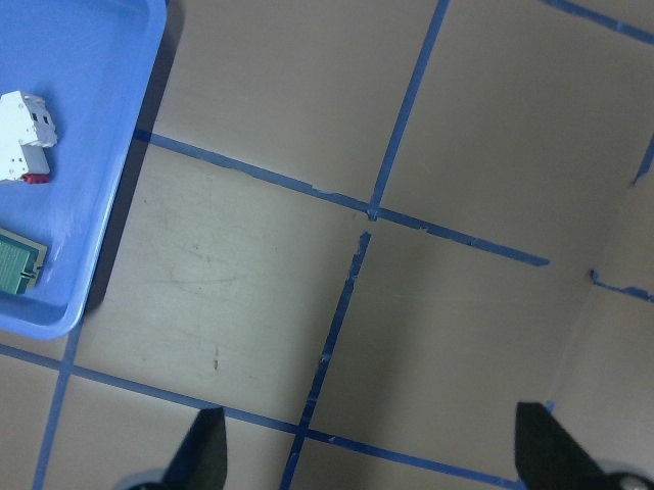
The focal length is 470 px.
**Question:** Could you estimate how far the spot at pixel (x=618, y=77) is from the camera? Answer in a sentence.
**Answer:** Its depth is about 0.442 metres.

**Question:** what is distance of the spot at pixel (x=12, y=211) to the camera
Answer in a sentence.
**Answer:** The spot at pixel (x=12, y=211) sits about 0.438 metres away.

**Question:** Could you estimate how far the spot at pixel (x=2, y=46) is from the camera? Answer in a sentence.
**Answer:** I'd estimate 0.420 metres.

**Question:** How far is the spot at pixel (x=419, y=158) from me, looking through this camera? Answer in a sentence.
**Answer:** The spot at pixel (x=419, y=158) sits about 0.448 metres away.

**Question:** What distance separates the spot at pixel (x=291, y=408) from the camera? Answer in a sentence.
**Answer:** It's 0.481 metres away.

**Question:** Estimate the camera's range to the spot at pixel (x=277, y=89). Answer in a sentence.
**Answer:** The camera is 0.435 metres from the spot at pixel (x=277, y=89).

